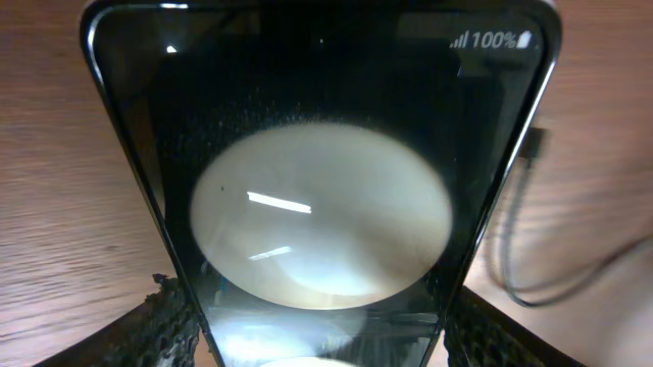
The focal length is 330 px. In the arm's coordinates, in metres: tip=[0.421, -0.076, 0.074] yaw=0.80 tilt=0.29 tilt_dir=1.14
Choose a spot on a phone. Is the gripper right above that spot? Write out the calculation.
Phone: at (320, 117)
Going straight down, the gripper lands at: (323, 300)
Gap right in the image ≈ -0.005 m
Gap up in the image ≈ 0.054 m
Image right, in the arm's axes = (cos(yaw), sin(yaw)) = (cos(0.80), sin(0.80)) = (0.697, 0.717)
Image up, in the arm's axes = (-sin(yaw), cos(yaw)) = (-0.717, 0.697)
Move = gap right × image right + gap up × image up = -0.005 × (0.697, 0.717) + 0.054 × (-0.717, 0.697) = (-0.042, 0.034) m
Target = tip + move = (0.421, -0.076) + (-0.042, 0.034) = (0.379, -0.042) m
Length of the move = √((-0.042)² + 0.034²) = 0.054 m
Lined up (within 0.02 m)? 0.054 ≥ 0.02, so no
